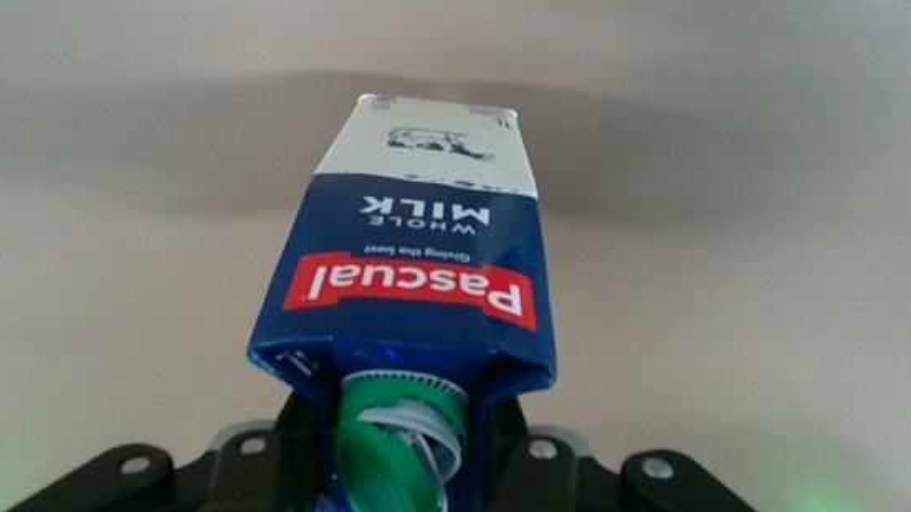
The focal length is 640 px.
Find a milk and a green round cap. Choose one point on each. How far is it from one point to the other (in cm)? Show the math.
Milk: at (410, 278), depth ~ 13.9 cm
Green round cap: at (394, 476), depth ~ 12.2 cm
Difference in the image plane ~ 3.5 cm
Depth difference = 13.9 - 12.2 = 1.7 cm
Straight-line distance = sqrt(difference in the image plane**2 + depth difference**2) = sqrt(3.5**2 + 1.7**2) = 3.9 cm
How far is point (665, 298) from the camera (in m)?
0.461
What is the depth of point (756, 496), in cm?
55.5
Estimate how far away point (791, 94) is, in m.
0.403
